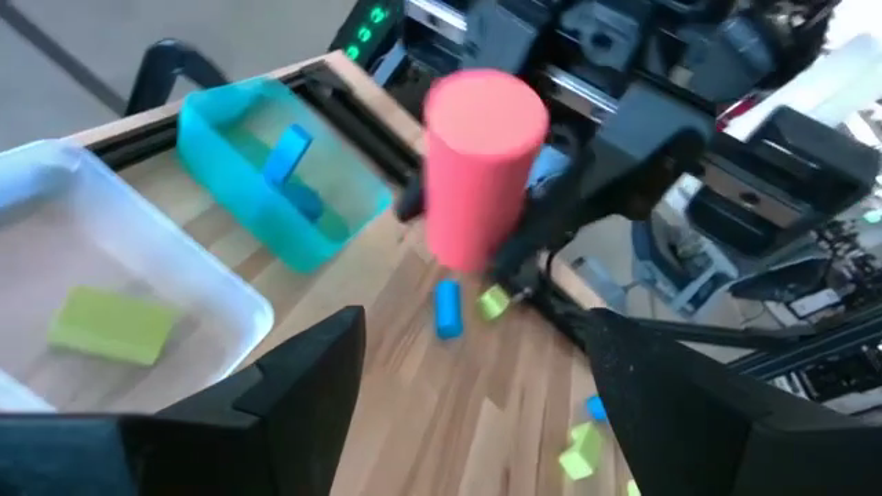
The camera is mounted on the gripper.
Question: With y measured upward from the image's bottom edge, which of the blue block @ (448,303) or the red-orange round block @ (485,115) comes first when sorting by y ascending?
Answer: the blue block

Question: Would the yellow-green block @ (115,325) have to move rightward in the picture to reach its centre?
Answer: yes

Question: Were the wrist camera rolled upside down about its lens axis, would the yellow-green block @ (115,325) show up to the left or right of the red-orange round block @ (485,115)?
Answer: right

